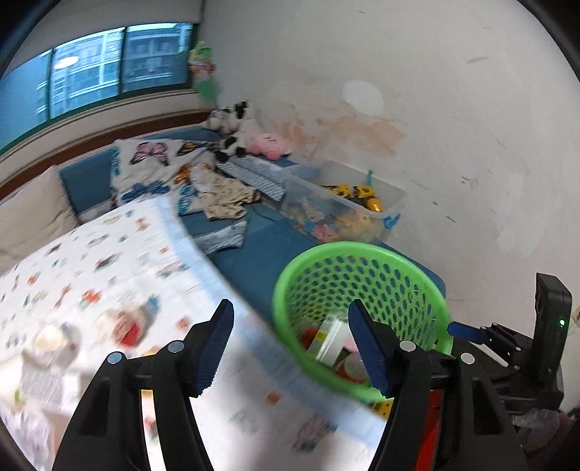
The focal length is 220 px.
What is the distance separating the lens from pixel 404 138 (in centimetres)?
71.5

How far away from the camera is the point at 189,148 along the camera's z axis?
3.442 feet

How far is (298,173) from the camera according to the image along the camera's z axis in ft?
2.98

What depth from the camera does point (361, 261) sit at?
1.297 feet

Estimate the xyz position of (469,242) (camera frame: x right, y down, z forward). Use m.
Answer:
(0.711, -0.018, 0.667)

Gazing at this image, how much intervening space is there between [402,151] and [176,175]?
1.06 meters

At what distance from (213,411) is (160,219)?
0.38 meters

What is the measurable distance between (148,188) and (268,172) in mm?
610

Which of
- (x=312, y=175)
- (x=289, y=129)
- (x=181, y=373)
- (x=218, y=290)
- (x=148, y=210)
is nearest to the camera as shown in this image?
(x=181, y=373)

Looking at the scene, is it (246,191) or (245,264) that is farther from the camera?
(246,191)

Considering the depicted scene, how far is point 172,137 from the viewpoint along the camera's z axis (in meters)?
1.05

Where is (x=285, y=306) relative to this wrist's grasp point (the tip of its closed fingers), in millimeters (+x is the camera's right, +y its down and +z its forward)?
(-5, 40, 143)

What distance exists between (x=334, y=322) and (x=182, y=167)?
103.9cm

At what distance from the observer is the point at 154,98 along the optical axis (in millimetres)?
1283

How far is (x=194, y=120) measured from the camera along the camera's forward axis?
1.31 m

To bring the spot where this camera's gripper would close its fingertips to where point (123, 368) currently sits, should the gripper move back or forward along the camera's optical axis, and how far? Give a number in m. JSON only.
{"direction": "back", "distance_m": 0.076}

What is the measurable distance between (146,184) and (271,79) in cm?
88.2

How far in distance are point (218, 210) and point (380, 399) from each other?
0.96 metres

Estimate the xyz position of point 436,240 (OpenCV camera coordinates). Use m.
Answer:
(0.610, -0.025, 0.778)

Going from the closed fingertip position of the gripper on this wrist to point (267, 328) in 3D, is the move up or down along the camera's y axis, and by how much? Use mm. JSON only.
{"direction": "down", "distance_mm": 59}

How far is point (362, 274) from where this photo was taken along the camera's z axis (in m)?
0.41

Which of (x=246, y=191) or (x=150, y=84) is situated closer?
(x=246, y=191)

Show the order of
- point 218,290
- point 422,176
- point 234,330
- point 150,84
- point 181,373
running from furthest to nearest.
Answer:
point 150,84
point 422,176
point 218,290
point 234,330
point 181,373

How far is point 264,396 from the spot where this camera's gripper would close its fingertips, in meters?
0.13

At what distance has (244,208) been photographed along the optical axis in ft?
3.49

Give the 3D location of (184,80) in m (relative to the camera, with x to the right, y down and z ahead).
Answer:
(-0.965, -1.535, 1.466)

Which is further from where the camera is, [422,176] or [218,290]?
[422,176]
